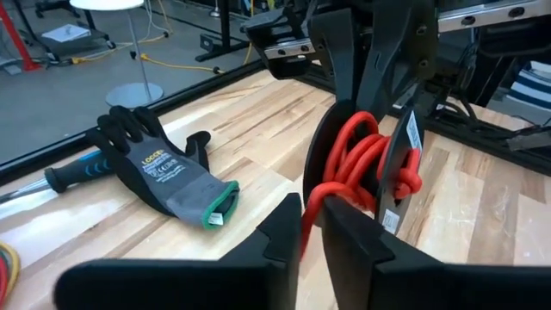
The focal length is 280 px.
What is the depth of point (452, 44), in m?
0.418
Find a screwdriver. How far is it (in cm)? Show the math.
Position in the image: (89, 168)
Edges: (50, 168), (58, 193)
Size in pixels = sqrt((58 - 50)^2 + (193 - 168)^2) = 26 px
Actual size: about 3.2 cm
Depth = focal length * actual size / size in pixels = 280 * 3.2 / 26 = 34.5 cm
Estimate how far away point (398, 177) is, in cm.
11.7
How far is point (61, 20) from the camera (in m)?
3.165
